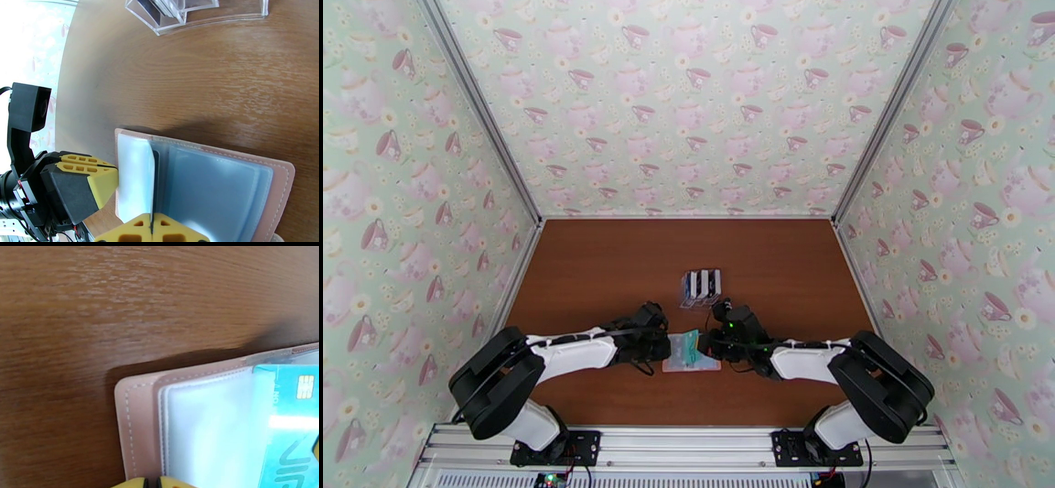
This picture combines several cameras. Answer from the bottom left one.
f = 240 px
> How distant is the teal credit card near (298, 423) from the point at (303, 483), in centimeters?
4.1 cm
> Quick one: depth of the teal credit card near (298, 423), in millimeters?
94 mm
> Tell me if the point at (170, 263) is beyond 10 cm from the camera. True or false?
false
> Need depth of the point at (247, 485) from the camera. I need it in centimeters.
10.7 cm
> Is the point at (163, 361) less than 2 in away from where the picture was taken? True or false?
false
